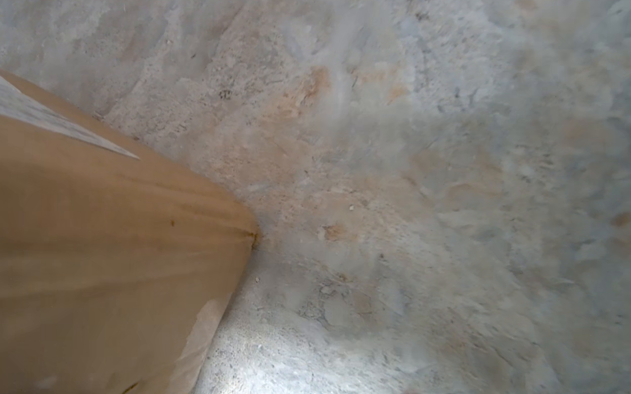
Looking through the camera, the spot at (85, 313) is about 2.8 inches away.
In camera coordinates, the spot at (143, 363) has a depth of 4.0 inches.
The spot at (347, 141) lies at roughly 6.1 inches from the camera.
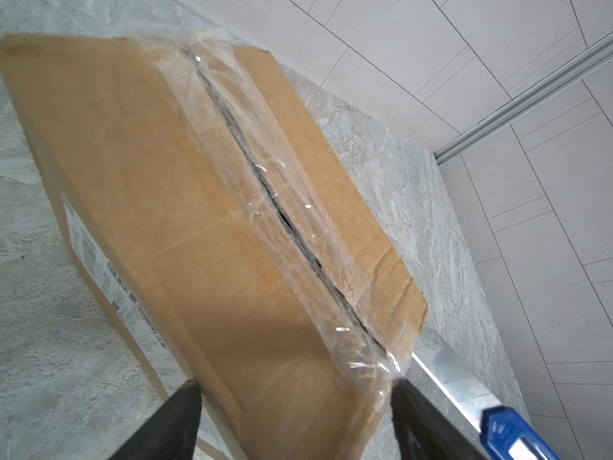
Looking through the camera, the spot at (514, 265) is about 25.6 inches away.
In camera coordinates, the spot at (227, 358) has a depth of 3.3 inches.
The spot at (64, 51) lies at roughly 3.6 inches from the camera.
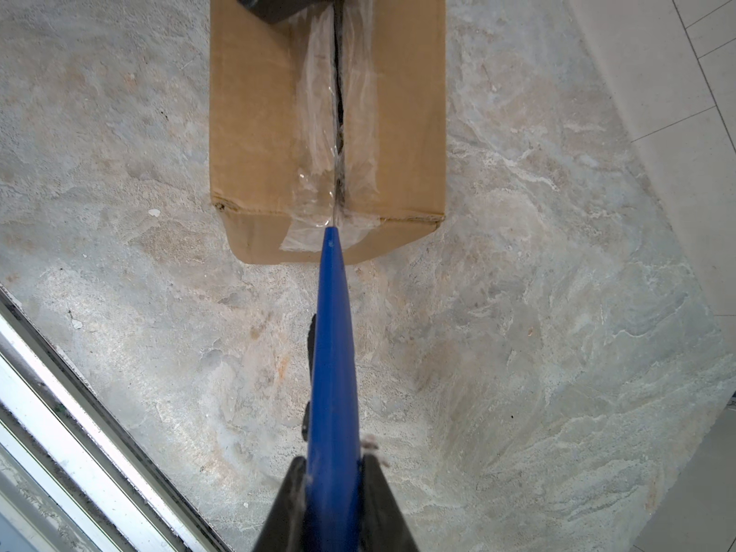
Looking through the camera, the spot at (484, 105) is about 16.4 inches away.
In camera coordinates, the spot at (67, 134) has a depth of 9.4 inches.
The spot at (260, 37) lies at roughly 6.0 inches from the camera.
